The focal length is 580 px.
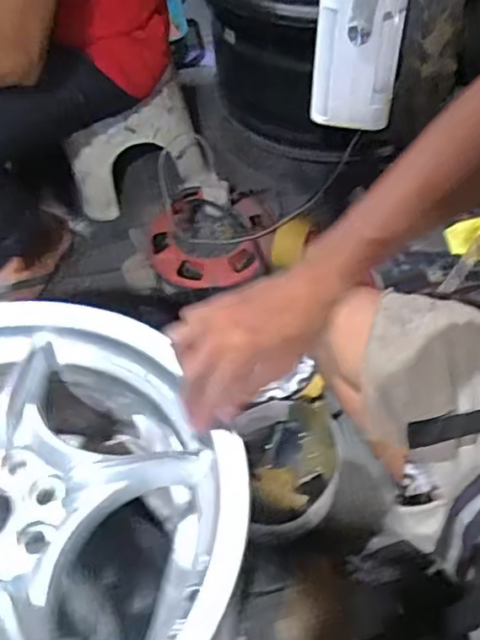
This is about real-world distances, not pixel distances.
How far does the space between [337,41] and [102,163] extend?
0.518m

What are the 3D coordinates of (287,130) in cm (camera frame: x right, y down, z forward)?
(9.9, -38.9, 115.9)

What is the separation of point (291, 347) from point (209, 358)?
0.068m

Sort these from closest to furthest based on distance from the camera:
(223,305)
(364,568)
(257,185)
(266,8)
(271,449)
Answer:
1. (223,305)
2. (364,568)
3. (271,449)
4. (266,8)
5. (257,185)

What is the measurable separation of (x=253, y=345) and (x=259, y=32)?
71.6cm

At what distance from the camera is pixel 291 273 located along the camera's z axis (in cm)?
49.1

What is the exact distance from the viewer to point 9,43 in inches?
24.55

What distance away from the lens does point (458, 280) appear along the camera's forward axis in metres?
0.730

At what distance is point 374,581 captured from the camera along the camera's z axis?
2.243 ft

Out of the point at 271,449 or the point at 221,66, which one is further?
the point at 221,66

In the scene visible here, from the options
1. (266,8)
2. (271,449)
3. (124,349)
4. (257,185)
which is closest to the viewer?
(124,349)

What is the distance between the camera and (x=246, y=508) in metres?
0.451

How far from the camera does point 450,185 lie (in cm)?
44.5

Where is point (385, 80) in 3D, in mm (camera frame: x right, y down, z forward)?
(178, -293, 678)

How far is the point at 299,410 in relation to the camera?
2.571 ft

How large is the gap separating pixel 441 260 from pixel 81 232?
654 millimetres

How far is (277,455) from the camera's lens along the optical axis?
2.503 feet

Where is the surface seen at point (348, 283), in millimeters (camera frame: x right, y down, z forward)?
(90, -30, 463)

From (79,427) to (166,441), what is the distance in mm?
117

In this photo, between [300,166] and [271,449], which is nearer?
[271,449]

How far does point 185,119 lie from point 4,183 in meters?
0.399

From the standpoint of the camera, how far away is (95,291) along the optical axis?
992mm

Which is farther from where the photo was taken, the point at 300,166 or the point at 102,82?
the point at 300,166
